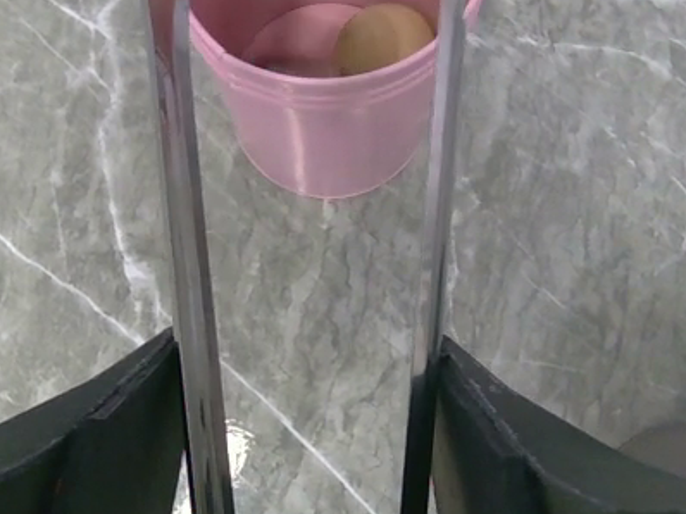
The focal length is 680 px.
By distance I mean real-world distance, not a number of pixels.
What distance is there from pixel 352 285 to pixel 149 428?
23.9cm

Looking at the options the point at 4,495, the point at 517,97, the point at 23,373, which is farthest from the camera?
the point at 517,97

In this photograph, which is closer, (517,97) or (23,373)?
(23,373)

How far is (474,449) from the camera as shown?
0.319ft

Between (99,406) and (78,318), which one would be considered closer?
(99,406)

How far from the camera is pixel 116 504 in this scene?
0.318ft

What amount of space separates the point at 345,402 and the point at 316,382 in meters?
0.018

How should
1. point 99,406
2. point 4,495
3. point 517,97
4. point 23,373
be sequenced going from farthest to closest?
point 517,97
point 23,373
point 99,406
point 4,495

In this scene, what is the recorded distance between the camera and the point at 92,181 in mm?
353

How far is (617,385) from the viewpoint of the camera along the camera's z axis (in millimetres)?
346

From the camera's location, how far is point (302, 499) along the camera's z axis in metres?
0.336

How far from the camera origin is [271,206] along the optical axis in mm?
353

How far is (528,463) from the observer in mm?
78

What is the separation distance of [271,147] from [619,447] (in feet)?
0.754

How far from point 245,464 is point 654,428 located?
0.208 m

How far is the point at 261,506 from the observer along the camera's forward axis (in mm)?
335

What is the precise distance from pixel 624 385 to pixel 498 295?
79mm

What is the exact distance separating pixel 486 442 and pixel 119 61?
1.087 ft

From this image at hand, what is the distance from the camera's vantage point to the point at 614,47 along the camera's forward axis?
0.368 meters

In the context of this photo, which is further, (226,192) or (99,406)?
(226,192)

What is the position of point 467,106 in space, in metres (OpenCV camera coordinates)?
(0.067, -0.080, 0.362)

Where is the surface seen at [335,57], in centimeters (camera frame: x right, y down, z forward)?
(-0.4, -10.1, 34.2)

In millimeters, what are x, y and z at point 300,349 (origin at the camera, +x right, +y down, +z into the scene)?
(-22, 47, 344)
